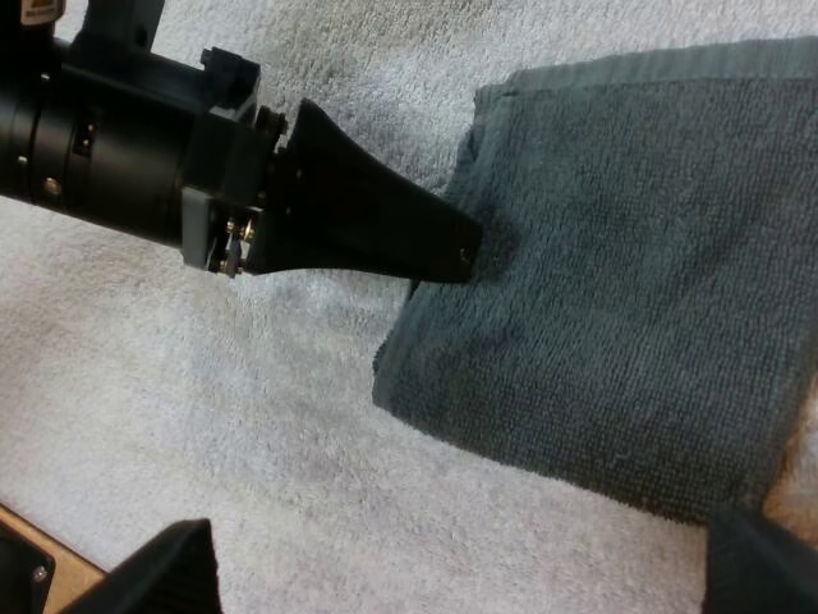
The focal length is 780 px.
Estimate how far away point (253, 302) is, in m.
0.381
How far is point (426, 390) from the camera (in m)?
0.311
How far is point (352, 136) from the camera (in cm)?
36.4
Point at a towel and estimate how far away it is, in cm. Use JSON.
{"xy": [171, 393], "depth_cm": 40.2}
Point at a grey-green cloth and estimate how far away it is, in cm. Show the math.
Pixel: (623, 354)
Endpoints: (558, 476), (699, 47)
Span in the image = sqrt((699 - 558)^2 + (476 - 47)^2) = 452 px
Actual span ≈ 16.3 cm
Depth = focal length * actual span / span in the image = 780 * 16.3 / 452 = 28.1 cm
